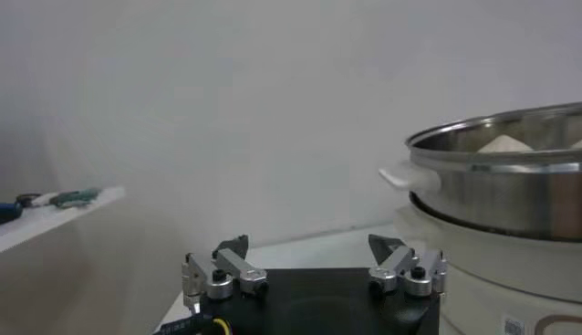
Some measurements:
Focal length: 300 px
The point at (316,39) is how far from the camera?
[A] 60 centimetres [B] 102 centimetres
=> A
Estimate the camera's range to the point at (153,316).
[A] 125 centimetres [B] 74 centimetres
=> B
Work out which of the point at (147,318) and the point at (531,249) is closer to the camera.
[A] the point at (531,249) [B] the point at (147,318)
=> A
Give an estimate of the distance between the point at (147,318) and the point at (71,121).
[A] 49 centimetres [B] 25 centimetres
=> A
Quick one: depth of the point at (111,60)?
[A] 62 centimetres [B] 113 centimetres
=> A
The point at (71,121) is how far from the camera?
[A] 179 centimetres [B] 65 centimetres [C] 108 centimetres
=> B
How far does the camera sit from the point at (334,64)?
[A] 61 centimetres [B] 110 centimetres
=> A
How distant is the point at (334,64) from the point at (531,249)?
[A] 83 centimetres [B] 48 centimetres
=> B
